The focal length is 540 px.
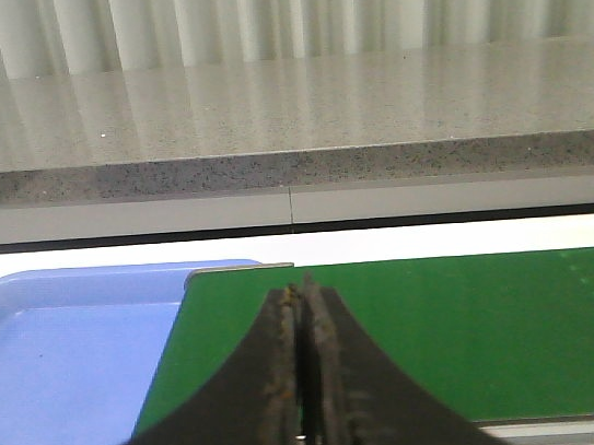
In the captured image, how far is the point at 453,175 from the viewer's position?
55.1 cm

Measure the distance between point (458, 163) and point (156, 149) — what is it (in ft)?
1.043

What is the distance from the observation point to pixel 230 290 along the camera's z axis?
36.7cm

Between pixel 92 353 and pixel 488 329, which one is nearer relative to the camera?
pixel 488 329

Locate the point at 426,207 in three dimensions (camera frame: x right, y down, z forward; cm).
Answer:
(13.7, -1.6, 57.0)

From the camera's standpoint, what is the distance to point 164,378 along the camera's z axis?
0.975ft

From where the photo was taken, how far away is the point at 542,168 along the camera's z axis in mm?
548

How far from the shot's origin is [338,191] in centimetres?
56.1

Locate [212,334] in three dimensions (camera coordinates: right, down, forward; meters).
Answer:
(-0.051, 0.067, 0.328)

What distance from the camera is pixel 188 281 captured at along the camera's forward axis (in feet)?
1.247

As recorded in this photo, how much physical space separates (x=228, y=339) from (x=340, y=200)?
0.900 ft

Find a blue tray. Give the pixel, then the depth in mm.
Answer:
(47,355), 422 mm

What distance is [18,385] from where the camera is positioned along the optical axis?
395 mm

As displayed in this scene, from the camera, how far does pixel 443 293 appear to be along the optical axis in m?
0.345

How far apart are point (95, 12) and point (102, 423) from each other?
857 mm

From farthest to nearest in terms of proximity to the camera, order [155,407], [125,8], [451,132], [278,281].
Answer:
1. [125,8]
2. [451,132]
3. [278,281]
4. [155,407]

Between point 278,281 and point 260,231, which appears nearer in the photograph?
point 278,281

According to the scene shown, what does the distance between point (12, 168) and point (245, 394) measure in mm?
560
